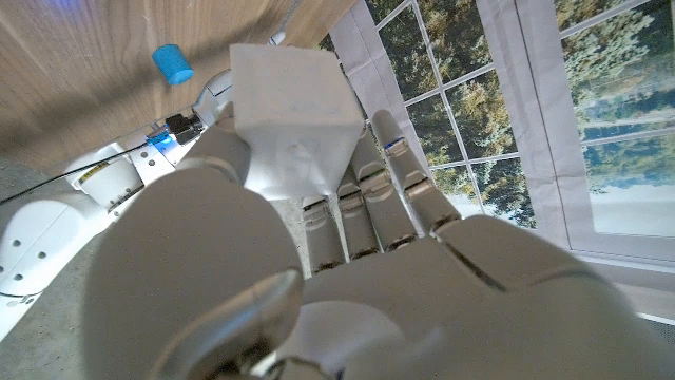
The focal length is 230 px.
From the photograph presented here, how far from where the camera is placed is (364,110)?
31.43 inches

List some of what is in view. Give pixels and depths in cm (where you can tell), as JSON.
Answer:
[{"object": "small blue ball", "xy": [172, 63], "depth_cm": 33.6}, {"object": "small white box", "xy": [290, 100]}]

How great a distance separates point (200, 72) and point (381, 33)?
0.456 meters

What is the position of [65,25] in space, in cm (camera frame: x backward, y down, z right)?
(-21.7, -14.4, -24.6)

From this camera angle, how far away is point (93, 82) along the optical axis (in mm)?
309

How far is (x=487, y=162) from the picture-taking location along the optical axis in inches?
23.88

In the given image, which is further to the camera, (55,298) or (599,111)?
(55,298)

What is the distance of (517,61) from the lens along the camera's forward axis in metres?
0.462

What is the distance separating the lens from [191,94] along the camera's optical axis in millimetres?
532

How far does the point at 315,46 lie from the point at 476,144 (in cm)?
57.6

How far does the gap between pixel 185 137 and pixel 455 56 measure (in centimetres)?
56.7

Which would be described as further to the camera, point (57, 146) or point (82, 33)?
point (57, 146)

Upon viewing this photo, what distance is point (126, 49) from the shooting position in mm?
288

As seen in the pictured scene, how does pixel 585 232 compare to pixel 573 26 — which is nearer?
pixel 573 26

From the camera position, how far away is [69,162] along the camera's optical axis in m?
0.472

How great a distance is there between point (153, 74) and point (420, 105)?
1.961 feet

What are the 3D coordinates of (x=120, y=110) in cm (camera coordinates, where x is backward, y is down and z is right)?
(-41.2, -13.7, -37.1)

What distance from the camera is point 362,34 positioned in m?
0.663
